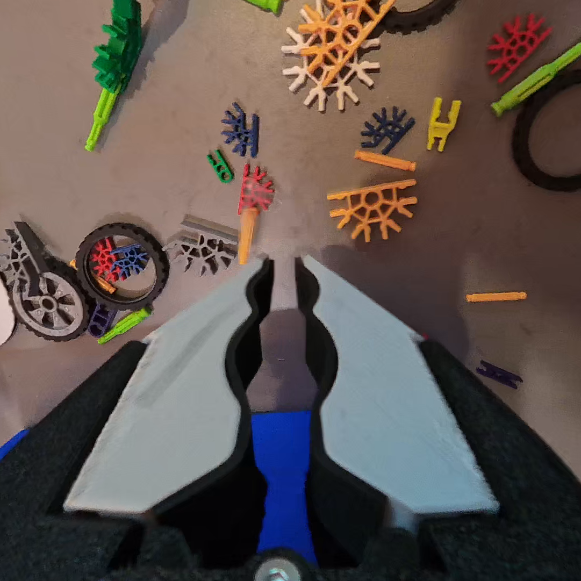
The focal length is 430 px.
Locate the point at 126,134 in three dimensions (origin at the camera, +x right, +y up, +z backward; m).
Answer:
(-0.073, 0.069, -0.195)

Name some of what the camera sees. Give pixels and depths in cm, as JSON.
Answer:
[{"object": "blue bin", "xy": [278, 478], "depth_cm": 18.6}, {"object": "small orange rod", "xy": [246, 237], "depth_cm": 20.7}, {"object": "red connector", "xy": [256, 188], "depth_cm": 19.5}]

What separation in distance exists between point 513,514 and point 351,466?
0.93 inches

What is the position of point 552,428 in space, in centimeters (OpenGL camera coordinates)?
(13.9, -7.4, -22.9)

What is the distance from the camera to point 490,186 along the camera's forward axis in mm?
187

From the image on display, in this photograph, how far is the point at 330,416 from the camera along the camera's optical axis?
77mm

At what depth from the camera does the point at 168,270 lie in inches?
8.54

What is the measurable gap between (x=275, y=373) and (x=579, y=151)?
0.561 feet

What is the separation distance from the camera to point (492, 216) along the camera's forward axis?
0.630 ft

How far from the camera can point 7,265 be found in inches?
8.53

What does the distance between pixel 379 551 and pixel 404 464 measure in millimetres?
15

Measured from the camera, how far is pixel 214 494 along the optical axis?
6.7cm

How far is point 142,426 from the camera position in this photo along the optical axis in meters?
0.075

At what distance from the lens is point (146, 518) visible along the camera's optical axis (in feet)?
0.199
